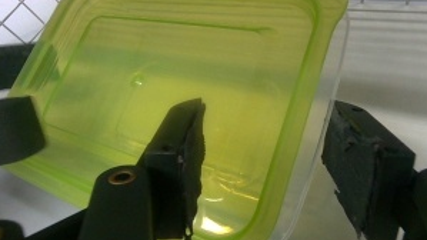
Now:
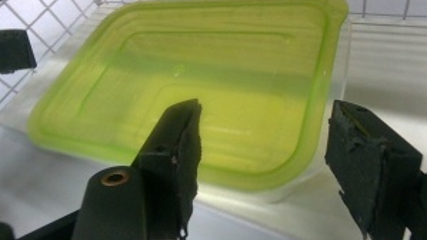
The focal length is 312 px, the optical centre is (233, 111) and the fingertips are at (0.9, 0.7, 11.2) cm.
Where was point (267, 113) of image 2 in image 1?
[248, 113]
